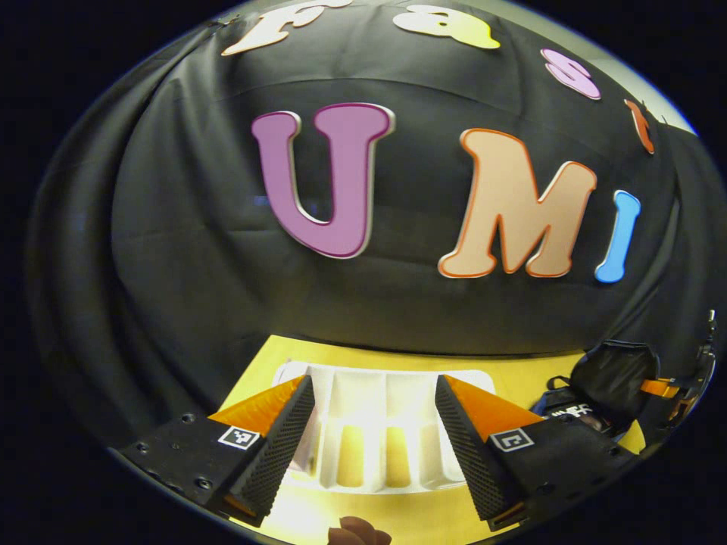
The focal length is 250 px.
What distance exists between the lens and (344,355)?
631mm

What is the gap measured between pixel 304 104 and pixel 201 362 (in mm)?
719

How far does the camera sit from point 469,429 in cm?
7.8

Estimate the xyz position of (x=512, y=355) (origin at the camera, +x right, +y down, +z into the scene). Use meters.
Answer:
(0.457, 0.292, 0.607)

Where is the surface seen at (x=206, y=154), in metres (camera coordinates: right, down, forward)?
(-0.315, -0.264, 0.351)

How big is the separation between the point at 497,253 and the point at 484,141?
0.24 m

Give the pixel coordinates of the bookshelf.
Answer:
[379,431]

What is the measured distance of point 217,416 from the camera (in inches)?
3.13

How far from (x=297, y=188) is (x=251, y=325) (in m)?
0.40

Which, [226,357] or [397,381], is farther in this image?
[226,357]

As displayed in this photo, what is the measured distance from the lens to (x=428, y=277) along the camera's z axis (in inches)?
18.21

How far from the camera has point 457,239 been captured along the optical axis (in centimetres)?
41.6

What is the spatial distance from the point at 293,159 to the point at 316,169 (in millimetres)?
49

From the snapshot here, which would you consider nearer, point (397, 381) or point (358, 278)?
point (397, 381)

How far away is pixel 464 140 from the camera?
1.078 ft

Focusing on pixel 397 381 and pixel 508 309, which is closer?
pixel 397 381

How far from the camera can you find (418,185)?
14.81 inches

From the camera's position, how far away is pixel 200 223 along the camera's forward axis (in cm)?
41.7
